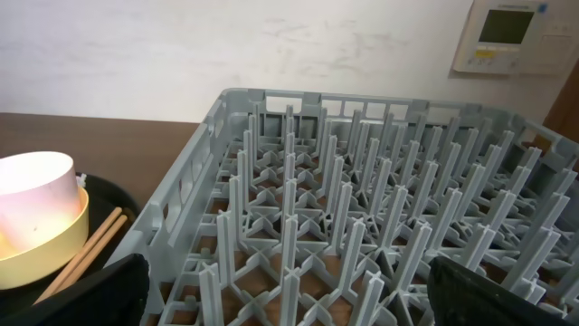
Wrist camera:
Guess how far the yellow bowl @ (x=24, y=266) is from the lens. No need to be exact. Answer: Roughly 25 centimetres.
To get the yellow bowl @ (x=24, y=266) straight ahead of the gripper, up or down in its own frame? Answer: Down.
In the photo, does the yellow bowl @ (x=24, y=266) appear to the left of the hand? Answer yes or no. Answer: Yes.
